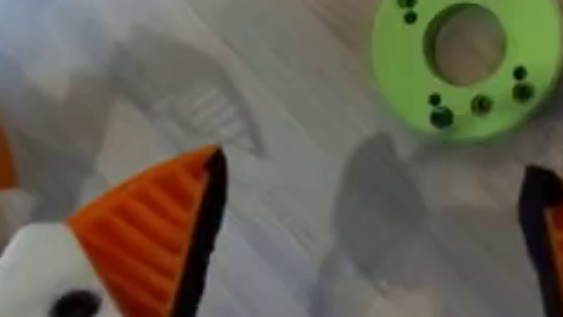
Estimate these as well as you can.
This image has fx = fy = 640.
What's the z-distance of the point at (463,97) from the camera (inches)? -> 11.3
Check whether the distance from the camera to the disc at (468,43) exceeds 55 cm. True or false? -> false
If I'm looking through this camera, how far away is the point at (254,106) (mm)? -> 350
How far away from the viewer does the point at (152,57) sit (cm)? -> 37.3
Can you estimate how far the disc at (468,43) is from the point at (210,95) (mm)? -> 143
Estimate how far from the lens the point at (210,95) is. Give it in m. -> 0.360
